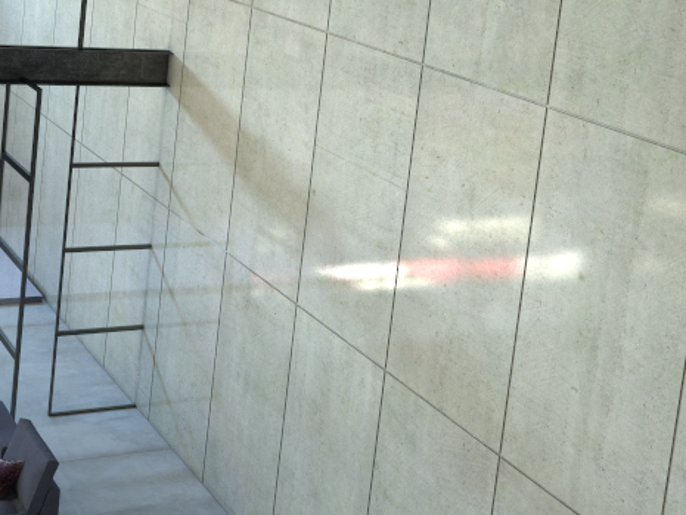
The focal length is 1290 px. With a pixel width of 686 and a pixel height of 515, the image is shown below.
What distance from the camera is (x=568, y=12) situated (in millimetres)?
7744

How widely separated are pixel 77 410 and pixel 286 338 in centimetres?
368

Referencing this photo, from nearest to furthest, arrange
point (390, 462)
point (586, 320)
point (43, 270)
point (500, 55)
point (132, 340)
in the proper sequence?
point (586, 320) < point (500, 55) < point (390, 462) < point (132, 340) < point (43, 270)

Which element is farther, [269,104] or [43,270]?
[43,270]

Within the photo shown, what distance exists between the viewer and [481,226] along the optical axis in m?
8.65

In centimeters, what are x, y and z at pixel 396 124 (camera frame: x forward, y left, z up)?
(947, -39, 97)

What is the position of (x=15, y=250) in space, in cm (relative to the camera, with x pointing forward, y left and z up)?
(1277, 321, 7)

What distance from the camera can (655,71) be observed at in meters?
7.16

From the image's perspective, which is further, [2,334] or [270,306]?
[2,334]

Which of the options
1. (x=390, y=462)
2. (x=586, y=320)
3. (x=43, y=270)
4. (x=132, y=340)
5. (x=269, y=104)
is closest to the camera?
(x=586, y=320)

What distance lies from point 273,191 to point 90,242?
9.61 feet

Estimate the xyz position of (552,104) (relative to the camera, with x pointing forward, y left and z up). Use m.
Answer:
(7.94, -1.28, 0.94)

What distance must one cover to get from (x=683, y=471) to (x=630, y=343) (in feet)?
2.39

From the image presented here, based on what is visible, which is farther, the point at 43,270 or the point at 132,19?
the point at 43,270

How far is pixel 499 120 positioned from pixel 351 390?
2782 millimetres

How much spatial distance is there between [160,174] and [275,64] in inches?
110

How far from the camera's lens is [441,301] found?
29.9 ft

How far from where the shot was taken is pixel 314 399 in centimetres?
1074

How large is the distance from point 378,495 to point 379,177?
232 cm

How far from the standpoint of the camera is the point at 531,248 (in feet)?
26.9

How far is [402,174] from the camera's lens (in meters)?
9.44

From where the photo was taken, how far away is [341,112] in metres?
10.1

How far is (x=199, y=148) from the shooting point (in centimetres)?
1250
